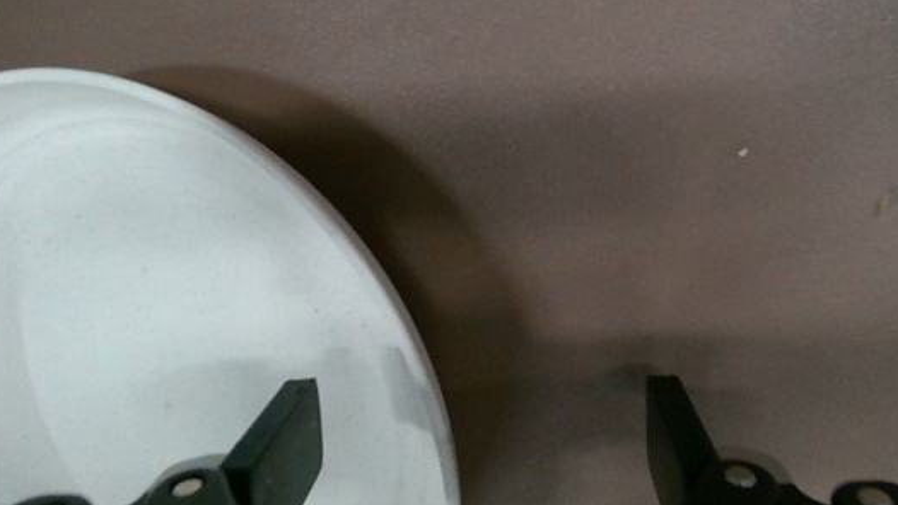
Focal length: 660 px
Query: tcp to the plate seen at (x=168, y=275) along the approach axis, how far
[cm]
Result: 2.2 centimetres
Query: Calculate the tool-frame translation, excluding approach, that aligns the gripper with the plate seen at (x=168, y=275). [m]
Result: Left by 0.088 metres / up by 0.025 metres
